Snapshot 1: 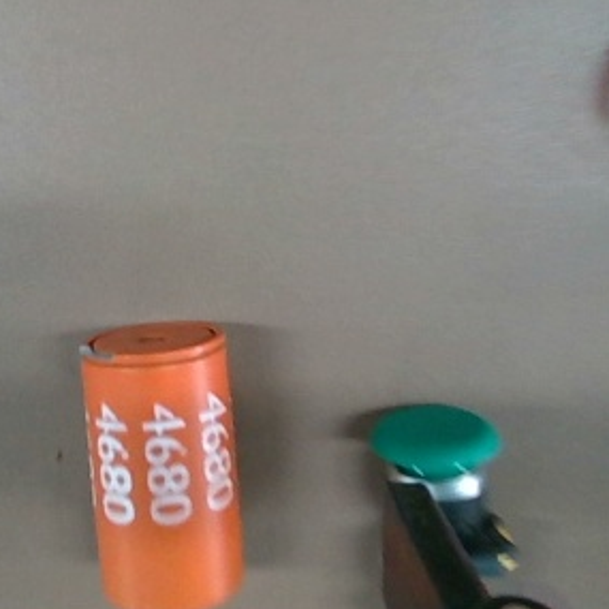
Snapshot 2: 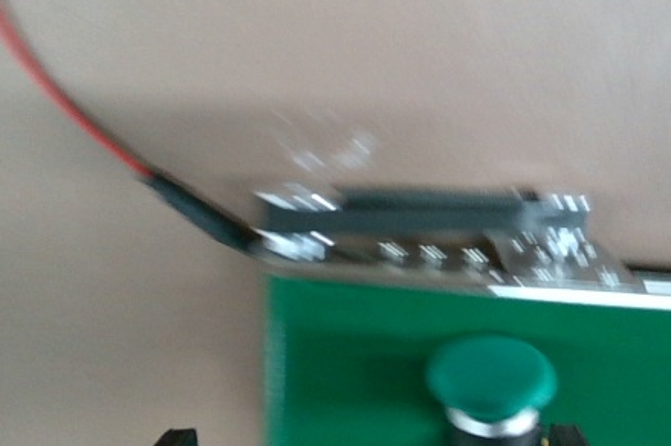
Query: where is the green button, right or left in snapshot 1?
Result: Right
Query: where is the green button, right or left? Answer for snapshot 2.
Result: Right
